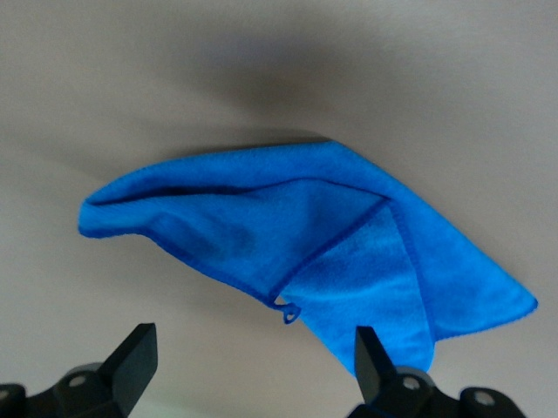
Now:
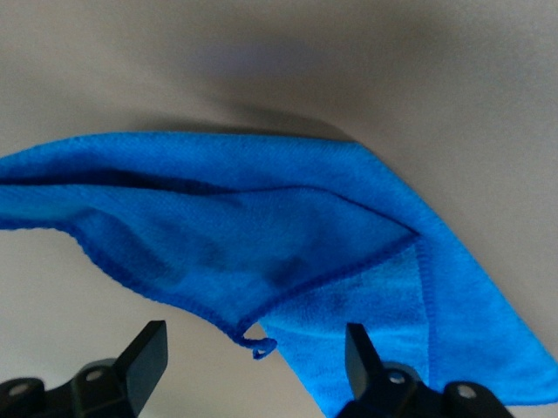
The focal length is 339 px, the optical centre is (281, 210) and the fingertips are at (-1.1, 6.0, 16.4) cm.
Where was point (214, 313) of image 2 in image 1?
[250, 287]
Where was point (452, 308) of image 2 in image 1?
[430, 254]
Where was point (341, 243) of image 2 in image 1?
[334, 215]
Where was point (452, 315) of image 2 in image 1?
[431, 260]
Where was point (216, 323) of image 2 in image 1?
[252, 294]
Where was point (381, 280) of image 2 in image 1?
[371, 242]
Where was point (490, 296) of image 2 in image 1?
[454, 238]
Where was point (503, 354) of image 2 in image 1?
[475, 283]
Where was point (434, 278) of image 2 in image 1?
[410, 232]
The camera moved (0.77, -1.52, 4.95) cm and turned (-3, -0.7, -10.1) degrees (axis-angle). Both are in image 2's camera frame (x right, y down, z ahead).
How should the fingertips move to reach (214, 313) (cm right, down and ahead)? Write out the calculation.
In image 1: (250, 287)
Lens distortion: small
With the camera's turn undone = (250, 287) rotated by (3, 0.7, 10.1) degrees = (243, 262)
Disparity in y = 262 - 313 = -51 px
Pixels from centre = 262 - 210 = 52 px
Depth = (focal length * move down - pixels from centre * move ahead) / disparity = (339 * (-1.52) - 52 * 4.95) / (-51) = (-515.28 - 257.4) / (-51) = -772.68 / (-51) = 15.2 cm
Right of the camera = (x - centre x) * depth / focal length = (214 - 281) * 15.2 / 339 = -3.0 cm
Down from the camera = (y - centre y) * depth / focal length = (313 - 210) * 15.2 / 339 = 4.6 cm
Offset = (right, down, depth) - fingertips = (-3.0, 4.6, 15.2) - (-1.1, 6.0, 16.4) = (-1.9, -1.4, -1.2) cm
Is that point where the fingertips would close? maybe
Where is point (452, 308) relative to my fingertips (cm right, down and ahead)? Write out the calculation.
In image 1: (430, 254)
Lens distortion: small
With the camera's turn undone = (430, 254) rotated by (3, 0.7, 10.1) degrees = (425, 262)
Disparity in y = 262 - 308 = -46 px
Pixels from centre = 262 - 210 = 52 px
Depth = (focal length * move down - pixels from centre * move ahead) / disparity = (339 * (-1.52) - 52 * 4.95) / (-46) = (-515.28 - 257.4) / (-46) = -772.68 / (-46) = 16.8 cm
Right of the camera = (x - centre x) * depth / focal length = (452 - 281) * 16.8 / 339 = 8.5 cm
Down from the camera = (y - centre y) * depth / focal length = (308 - 210) * 16.8 / 339 = 4.9 cm
Offset = (right, down, depth) - fingertips = (8.5, 4.9, 16.8) - (-1.1, 6.0, 16.4) = (9.6, -1.1, 0.4) cm
Is that point where the fingertips would close? no
